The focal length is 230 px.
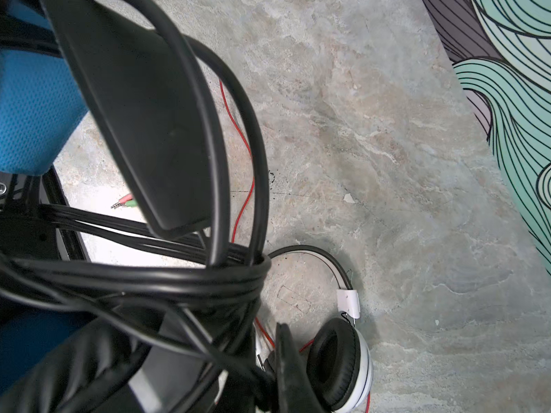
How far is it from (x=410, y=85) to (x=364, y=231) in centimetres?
27.7

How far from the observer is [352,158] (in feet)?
1.348

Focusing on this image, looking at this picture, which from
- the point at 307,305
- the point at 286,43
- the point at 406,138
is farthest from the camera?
the point at 406,138

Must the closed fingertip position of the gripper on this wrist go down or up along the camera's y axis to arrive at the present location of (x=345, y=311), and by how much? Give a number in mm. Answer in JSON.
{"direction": "down", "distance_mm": 90}

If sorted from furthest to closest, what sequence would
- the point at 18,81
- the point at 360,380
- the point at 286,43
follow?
the point at 286,43 > the point at 360,380 > the point at 18,81

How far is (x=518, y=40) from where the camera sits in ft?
1.305

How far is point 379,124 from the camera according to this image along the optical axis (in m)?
0.427

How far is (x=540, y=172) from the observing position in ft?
1.434

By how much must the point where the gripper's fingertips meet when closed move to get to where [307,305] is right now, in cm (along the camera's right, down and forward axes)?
(5.5, 9.7, 27.7)

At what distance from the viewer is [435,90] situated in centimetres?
45.7

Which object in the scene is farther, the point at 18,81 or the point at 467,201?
the point at 467,201

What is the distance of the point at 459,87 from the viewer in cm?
46.8

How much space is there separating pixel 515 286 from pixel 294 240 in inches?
16.78

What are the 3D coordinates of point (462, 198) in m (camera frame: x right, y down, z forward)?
(0.343, -0.014, 0.446)

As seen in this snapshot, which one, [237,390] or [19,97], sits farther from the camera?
[19,97]

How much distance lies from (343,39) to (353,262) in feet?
1.232

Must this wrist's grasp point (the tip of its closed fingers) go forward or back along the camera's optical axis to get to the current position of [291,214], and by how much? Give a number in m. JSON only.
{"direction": "forward", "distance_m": 0.286}

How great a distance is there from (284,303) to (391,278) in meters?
0.187

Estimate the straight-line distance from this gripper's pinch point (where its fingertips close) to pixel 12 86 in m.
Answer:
0.162

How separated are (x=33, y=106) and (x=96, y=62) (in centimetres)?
8.4

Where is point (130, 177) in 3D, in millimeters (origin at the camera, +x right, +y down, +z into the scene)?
(-43, -8, 67)

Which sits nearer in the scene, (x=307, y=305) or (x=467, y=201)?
(x=307, y=305)

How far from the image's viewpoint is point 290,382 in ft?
0.213

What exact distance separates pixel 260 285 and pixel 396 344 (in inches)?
16.24

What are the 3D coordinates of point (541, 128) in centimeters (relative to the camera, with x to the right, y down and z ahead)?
(45.1, -12.5, 41.4)

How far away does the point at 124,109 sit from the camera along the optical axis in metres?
0.070

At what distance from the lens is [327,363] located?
1.024 feet
